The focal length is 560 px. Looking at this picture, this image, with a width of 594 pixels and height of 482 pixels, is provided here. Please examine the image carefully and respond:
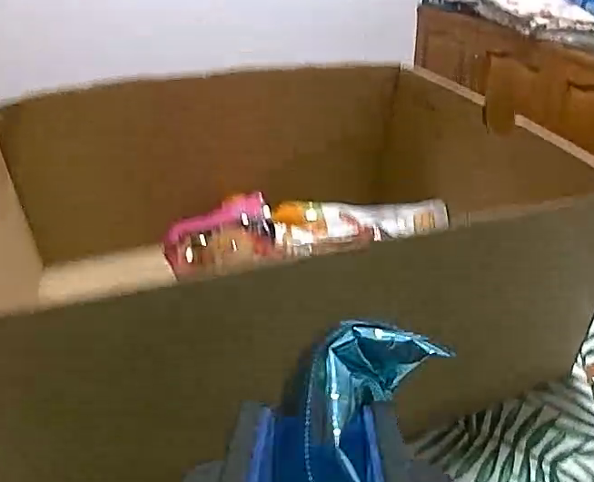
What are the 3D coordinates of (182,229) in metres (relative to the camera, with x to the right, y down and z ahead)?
(-0.080, -0.009, 0.383)

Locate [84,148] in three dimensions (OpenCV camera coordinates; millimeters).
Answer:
(-141, -63, 350)

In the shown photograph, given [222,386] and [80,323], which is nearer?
[80,323]

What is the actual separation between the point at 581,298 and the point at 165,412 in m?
0.202

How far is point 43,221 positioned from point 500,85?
1.756 metres

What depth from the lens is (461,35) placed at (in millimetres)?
1920

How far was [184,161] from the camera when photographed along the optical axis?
1.250 feet

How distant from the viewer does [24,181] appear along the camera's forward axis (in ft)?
1.126

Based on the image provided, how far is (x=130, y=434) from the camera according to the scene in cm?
18.0

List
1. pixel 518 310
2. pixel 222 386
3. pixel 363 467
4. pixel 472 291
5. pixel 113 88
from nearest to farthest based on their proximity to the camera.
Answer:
pixel 363 467 → pixel 222 386 → pixel 472 291 → pixel 518 310 → pixel 113 88

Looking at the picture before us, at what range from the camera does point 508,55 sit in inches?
67.61

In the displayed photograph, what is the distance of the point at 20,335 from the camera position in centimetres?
14.4

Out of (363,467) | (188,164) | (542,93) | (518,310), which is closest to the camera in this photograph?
(363,467)

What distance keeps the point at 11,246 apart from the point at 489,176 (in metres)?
0.291

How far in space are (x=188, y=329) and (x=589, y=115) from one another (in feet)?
5.279

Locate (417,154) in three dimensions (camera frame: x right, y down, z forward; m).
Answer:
(0.088, -0.064, 0.401)

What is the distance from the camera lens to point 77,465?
0.588 feet

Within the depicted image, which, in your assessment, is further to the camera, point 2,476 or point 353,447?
point 2,476

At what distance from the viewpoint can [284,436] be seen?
0.365 feet

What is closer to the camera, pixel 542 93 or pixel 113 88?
pixel 113 88

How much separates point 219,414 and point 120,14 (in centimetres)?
184.6

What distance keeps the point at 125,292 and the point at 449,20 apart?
2.109 meters

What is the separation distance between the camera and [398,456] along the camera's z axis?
3.80 inches
